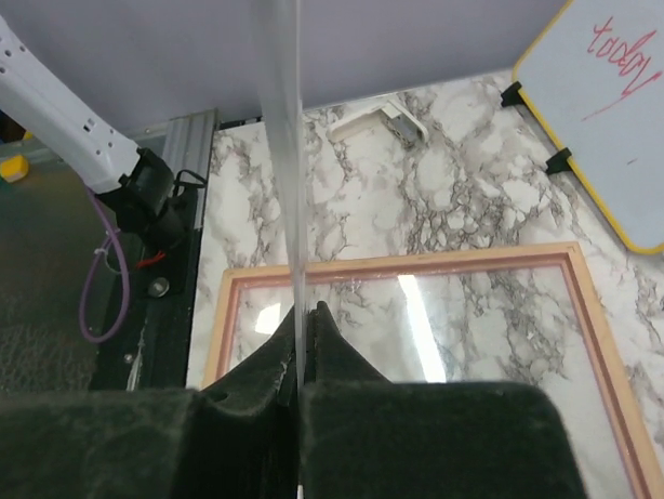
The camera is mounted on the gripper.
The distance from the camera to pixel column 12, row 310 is 61.3cm.
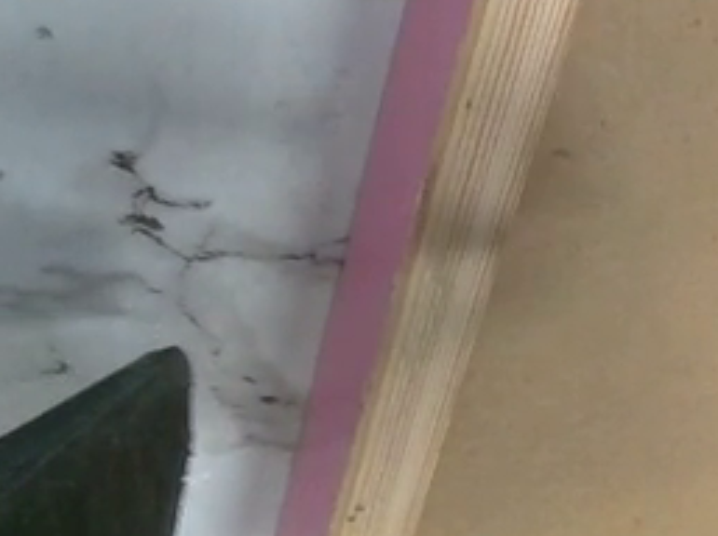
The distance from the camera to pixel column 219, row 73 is 15.2cm.
